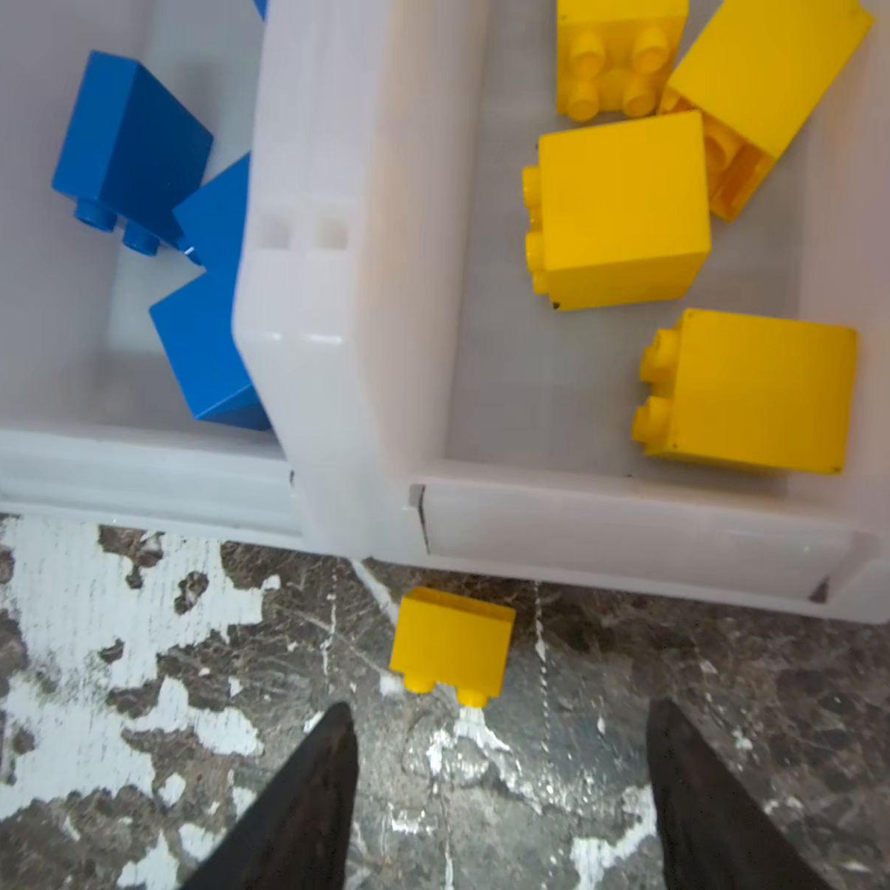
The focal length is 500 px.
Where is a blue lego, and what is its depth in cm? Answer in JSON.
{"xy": [134, 143], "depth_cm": 14.1}
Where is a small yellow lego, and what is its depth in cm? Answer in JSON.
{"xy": [752, 381], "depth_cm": 11.5}
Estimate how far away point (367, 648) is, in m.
0.16
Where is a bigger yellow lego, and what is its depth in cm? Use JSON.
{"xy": [772, 50], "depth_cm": 11.8}
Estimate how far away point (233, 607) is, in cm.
16.1
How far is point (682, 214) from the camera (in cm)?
11.6
